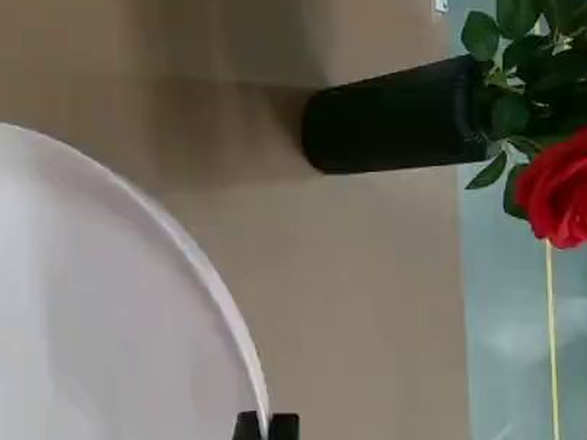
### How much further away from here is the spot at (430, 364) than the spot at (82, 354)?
Approximately 59.6cm

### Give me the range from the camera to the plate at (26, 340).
Approximately 18.1cm

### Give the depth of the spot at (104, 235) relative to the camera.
Approximately 16.3cm

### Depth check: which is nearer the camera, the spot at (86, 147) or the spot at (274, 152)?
The spot at (86, 147)

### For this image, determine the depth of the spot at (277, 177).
Approximately 58.1cm

